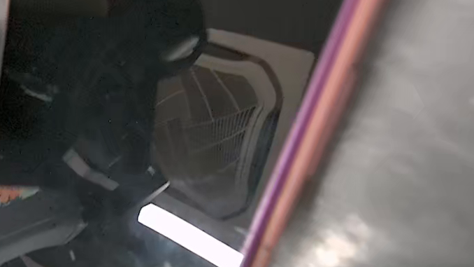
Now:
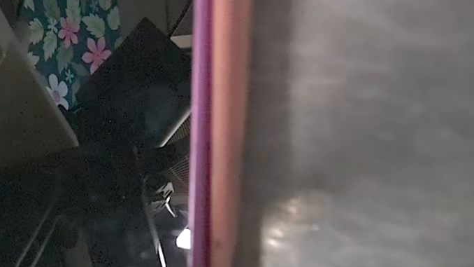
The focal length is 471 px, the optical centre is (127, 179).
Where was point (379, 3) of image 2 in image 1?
[432, 111]
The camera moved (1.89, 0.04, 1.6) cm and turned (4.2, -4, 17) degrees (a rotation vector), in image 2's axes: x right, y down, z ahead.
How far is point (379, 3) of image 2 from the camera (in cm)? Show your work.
Same point in image 1: (432, 111)
Lens distortion: small, but non-square pixels can throw off triangulation
Estimated depth ~ 5.6 cm
